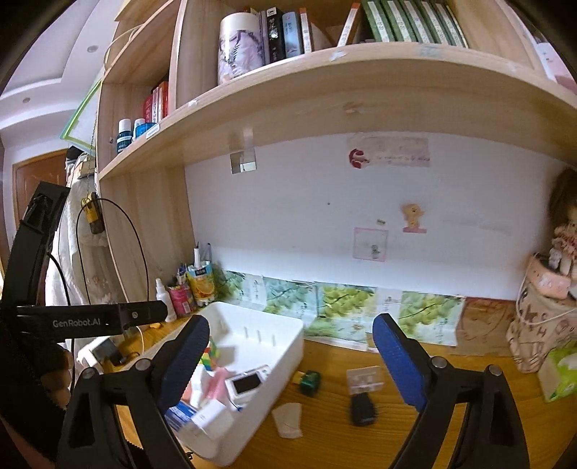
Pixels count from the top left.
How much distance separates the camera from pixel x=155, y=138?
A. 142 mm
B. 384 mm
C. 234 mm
C.
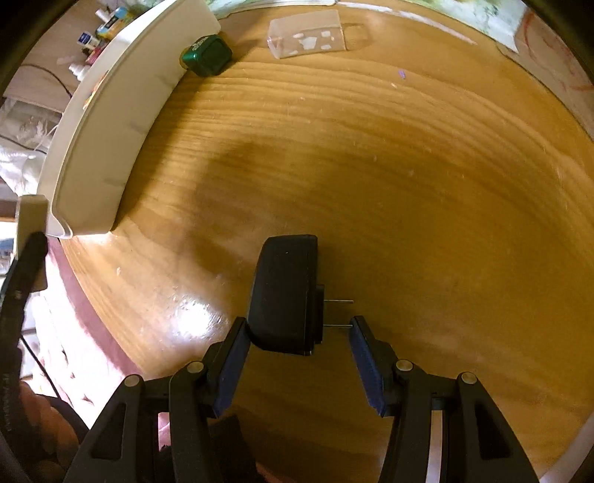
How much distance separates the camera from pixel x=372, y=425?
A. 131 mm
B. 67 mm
A.
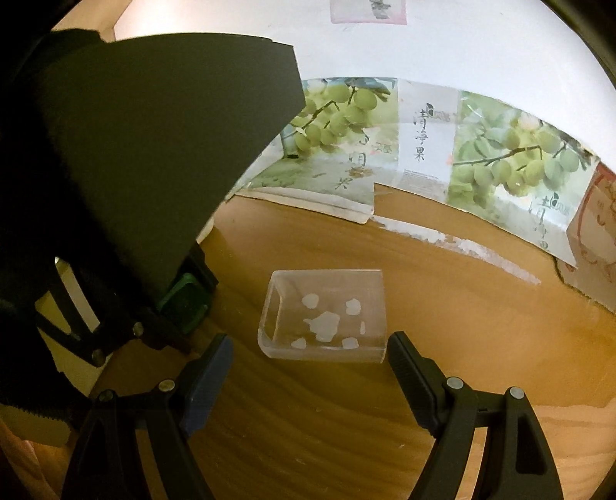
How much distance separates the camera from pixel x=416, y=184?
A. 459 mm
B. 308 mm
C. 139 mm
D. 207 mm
D.
